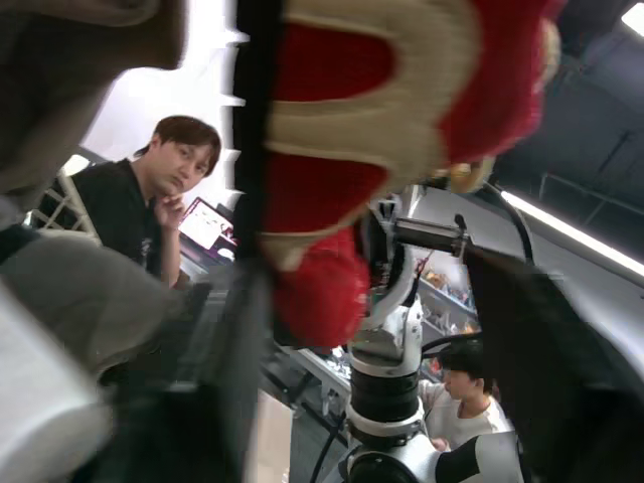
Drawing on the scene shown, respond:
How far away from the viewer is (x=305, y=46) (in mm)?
69

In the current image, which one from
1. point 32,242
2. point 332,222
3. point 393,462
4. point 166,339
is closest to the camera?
point 166,339

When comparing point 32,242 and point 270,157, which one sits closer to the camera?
point 270,157

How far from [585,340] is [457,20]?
5.6 cm

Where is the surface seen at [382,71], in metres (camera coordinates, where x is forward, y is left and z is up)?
(0.068, -0.010, 0.028)

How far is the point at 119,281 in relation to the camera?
0.135 metres

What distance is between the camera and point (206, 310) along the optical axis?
0.224 feet

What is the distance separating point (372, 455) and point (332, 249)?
300mm

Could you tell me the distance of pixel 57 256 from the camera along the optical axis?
129 millimetres

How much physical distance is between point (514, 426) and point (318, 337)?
0.052 metres

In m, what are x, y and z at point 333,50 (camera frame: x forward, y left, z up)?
(0.068, -0.002, 0.032)

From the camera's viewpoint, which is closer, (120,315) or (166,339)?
(166,339)

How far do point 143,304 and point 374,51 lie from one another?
4.47 inches

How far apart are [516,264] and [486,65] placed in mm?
42

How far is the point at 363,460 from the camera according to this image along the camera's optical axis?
0.339m

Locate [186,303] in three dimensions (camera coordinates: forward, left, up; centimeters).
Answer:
(7.2, 2.4, -1.2)

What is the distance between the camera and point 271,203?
0.086 m

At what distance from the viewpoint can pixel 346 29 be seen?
0.066 metres

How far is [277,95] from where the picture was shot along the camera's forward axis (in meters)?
0.072

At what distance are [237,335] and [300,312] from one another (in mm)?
42

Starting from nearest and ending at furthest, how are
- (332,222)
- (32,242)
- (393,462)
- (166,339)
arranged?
(166,339)
(332,222)
(32,242)
(393,462)

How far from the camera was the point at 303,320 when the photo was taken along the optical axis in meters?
0.107
